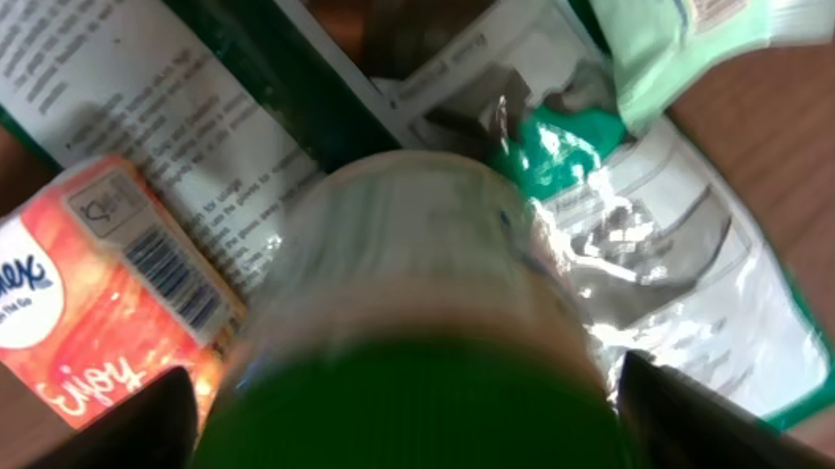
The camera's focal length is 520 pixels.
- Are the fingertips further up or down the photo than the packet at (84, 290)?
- In the photo, the fingertips appear further down.
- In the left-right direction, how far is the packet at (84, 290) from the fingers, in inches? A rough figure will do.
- Just about 3 inches to the left.
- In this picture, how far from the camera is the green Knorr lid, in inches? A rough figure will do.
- It's roughly 2 inches from the lens.
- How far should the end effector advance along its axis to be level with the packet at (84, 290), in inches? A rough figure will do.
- 1 inch forward.
